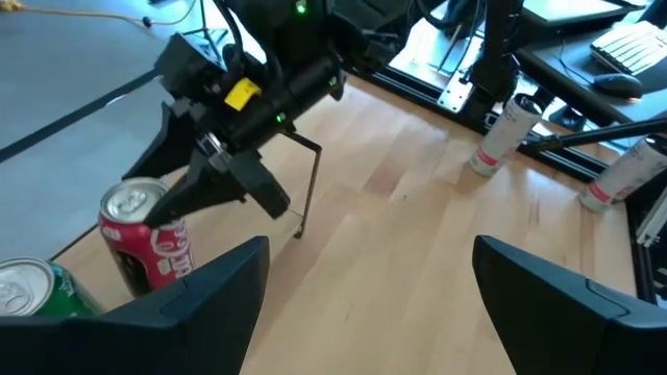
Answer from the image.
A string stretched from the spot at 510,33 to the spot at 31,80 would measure 91.1 inches.
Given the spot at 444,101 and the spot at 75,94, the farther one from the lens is the spot at 75,94.
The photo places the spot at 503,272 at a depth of 3.4 inches.
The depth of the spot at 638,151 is 21.8 inches.
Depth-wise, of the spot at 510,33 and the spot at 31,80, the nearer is the spot at 510,33.
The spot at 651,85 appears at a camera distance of 34.2 inches.
